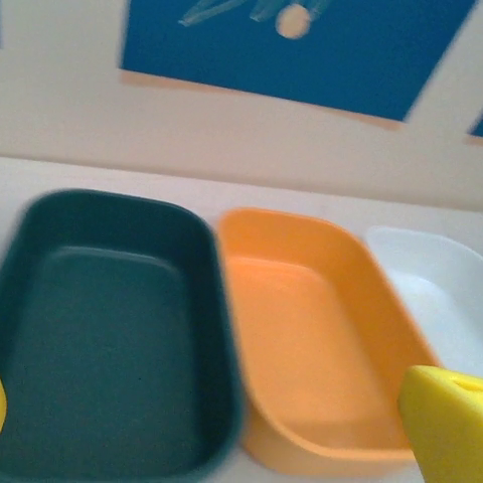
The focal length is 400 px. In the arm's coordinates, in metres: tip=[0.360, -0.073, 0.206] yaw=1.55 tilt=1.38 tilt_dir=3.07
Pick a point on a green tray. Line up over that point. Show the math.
Green tray: pixel (103, 342)
Where the gripper would land: below the image
Error right in the image ≈ -0.031 m
Error up in the image ≈ 0.150 m
Image right, in the arm's axes = (cos(yaw), sin(yaw)) = (cos(1.55), sin(1.55)) = (0.021, 1.000)
Image up, in the arm's axes = (-sin(yaw), cos(yaw)) = (-1.000, 0.021)
Move = error right × image right + error up × image up = -0.031 × (0.021, 1.000) + 0.150 × (-1.000, 0.021) = (-0.151, -0.028) m
New position = tip + move = (0.360, -0.073) + (-0.151, -0.028) = (0.209, -0.101) m
Length of the move = √((-0.151)² + (-0.028)²) = 0.154 m
Lined up to begin with (within 0.02 m)? 0.154 ≥ 0.02, so no
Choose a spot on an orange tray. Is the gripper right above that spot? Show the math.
Orange tray: pixel (314, 332)
Where the gripper would land: below the image
Error right in the image ≈ 0.162 m
Error up in the image ≈ 0.197 m
Image right, in the arm's axes = (cos(yaw), sin(yaw)) = (cos(1.55), sin(1.55)) = (0.021, 1.000)
Image up, in the arm's axes = (-sin(yaw), cos(yaw)) = (-1.000, 0.021)
Move = error right × image right + error up × image up = 0.162 × (0.021, 1.000) + 0.197 × (-1.000, 0.021) = (-0.194, 0.166) m
New position = tip + move = (0.360, -0.073) + (-0.194, 0.166) = (0.166, 0.093) m
Length of the move = √((-0.194)² + 0.166²) = 0.255 m
Lined up (within 0.02 m)? 0.255 ≥ 0.02, so no
